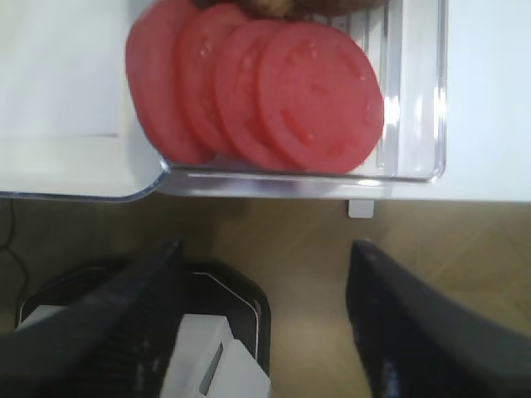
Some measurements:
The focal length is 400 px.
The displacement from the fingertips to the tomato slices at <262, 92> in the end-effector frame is 1 millimeter to the left, 40 millimeters up and 86 millimeters forward.
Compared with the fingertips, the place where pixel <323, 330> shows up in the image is lower.
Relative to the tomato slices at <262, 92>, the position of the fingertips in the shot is lower.
